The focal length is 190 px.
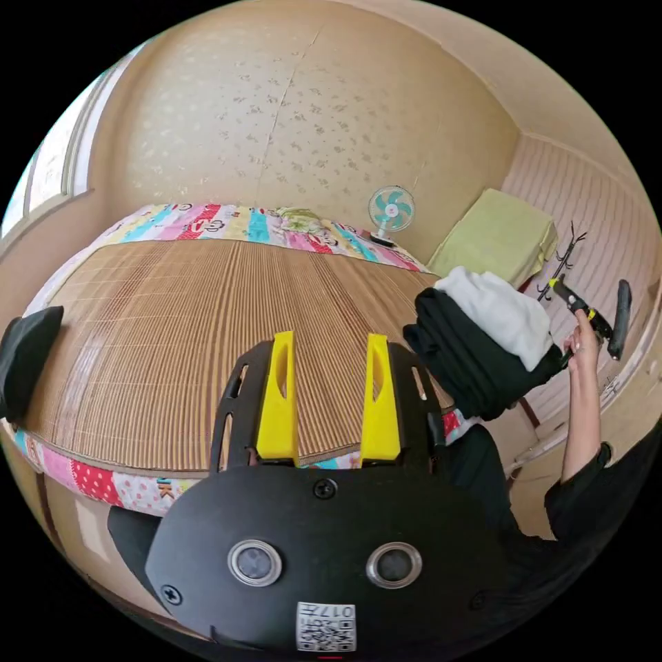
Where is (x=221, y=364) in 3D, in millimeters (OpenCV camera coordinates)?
(-180, 42, 275)

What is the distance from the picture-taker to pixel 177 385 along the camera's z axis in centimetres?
22.2

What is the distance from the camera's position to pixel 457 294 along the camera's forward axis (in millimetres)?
341

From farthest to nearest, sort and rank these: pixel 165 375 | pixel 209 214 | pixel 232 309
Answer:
pixel 209 214
pixel 232 309
pixel 165 375

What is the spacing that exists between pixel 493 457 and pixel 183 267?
3.064 feet

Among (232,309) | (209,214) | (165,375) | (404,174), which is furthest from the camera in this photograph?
(404,174)

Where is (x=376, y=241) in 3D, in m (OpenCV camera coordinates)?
(0.305, -0.714, 1.322)

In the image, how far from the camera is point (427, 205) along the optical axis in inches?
55.09

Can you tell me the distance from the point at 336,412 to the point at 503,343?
0.993ft

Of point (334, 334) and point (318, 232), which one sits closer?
point (334, 334)

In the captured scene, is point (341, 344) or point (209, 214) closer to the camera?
point (341, 344)

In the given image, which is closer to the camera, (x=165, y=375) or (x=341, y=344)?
(x=165, y=375)

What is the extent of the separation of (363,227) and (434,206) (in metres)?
0.73

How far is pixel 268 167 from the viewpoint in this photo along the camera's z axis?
3.094ft

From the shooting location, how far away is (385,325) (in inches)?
19.96

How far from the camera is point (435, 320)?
1.224ft

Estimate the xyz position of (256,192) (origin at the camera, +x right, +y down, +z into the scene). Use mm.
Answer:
(-534, -983, 1046)

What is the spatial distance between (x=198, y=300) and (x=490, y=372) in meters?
0.59

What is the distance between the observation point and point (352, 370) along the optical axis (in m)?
0.35

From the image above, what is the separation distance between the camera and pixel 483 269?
1443mm

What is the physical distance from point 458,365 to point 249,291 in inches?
19.23

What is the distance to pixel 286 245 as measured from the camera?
74.7 centimetres

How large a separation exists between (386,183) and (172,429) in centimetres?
177.6
